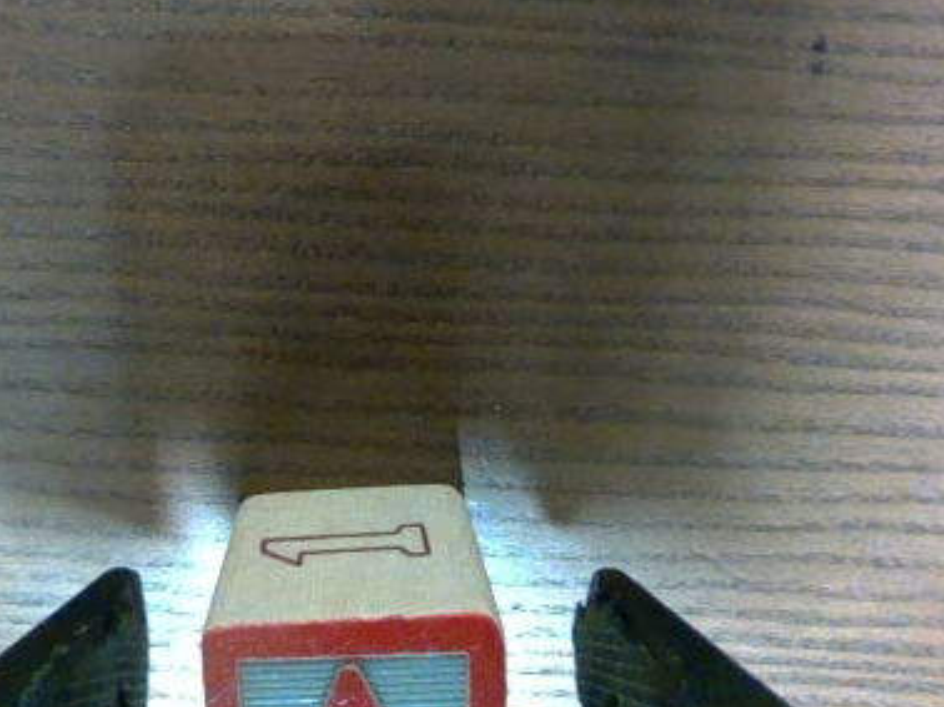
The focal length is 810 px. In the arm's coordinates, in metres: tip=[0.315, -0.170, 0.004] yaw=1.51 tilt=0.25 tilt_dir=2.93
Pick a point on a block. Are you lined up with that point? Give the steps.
Block: at (348, 568)
Spot straight below the gripper: (347, 618)
Error right in the image ≈ -0.001 m
Error up in the image ≈ 0.009 m
Image right, in the arm's axes = (cos(yaw), sin(yaw)) = (cos(1.51), sin(1.51)) = (0.061, 0.998)
Image up, in the arm's axes = (-sin(yaw), cos(yaw)) = (-0.998, 0.061)
Move = error right × image right + error up × image up = -0.001 × (0.061, 0.998) + 0.009 × (-0.998, 0.061) = (-0.009, 0.000) m
New position = tip + move = (0.315, -0.170) + (-0.009, 0.000) = (0.306, -0.170) m
Distance to move = √((-0.009)² + 0.000²) = 0.009 m
Lined up (within 0.02 m)? 0.009 < 0.02, so yes
